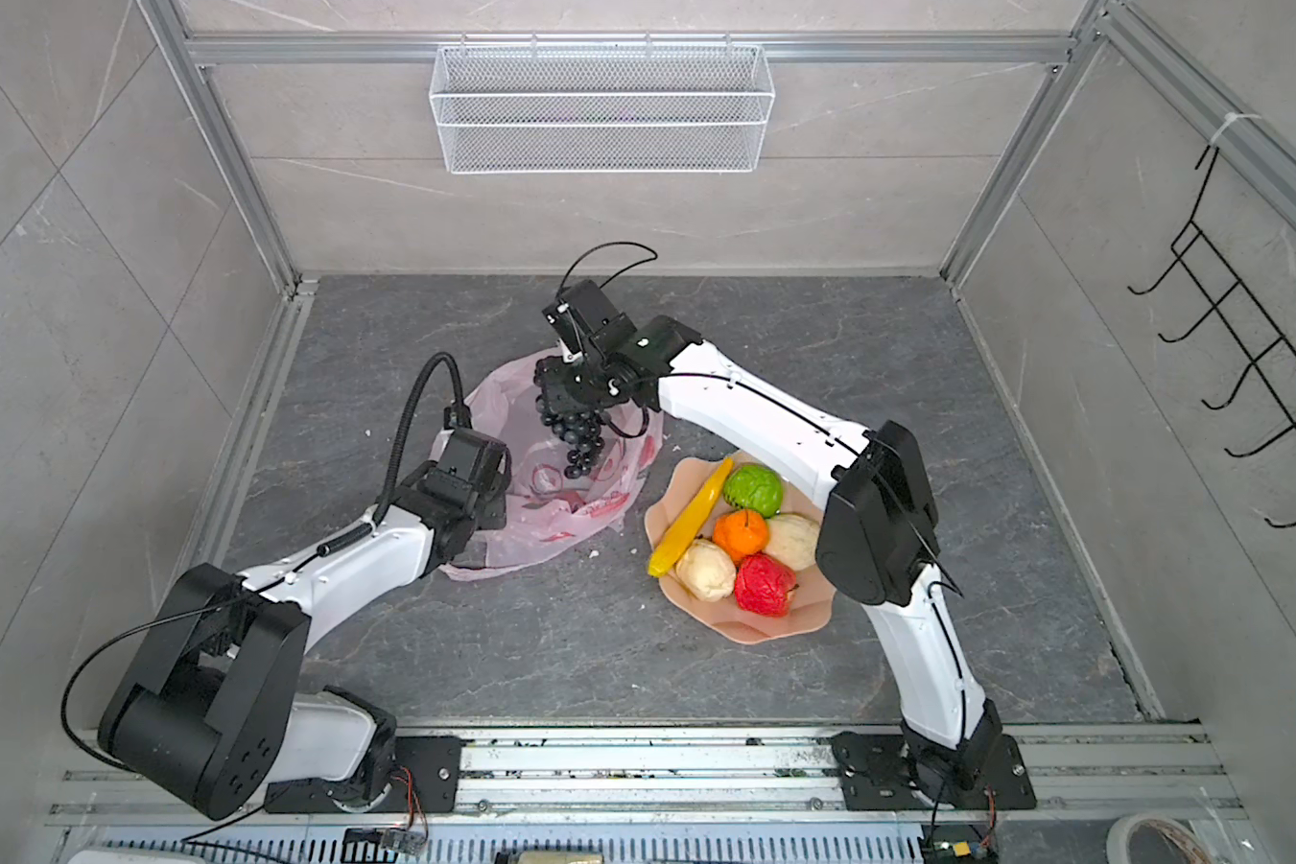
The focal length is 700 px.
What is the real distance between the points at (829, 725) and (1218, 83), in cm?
82.5
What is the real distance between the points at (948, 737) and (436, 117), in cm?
86.2
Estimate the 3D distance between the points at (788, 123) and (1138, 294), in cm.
49.6
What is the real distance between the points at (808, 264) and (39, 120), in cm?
111.2
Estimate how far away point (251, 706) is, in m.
0.421
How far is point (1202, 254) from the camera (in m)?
0.772
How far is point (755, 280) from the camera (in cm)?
123.1
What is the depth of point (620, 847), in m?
0.712
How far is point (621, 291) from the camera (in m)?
1.215
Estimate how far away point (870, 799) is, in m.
0.732
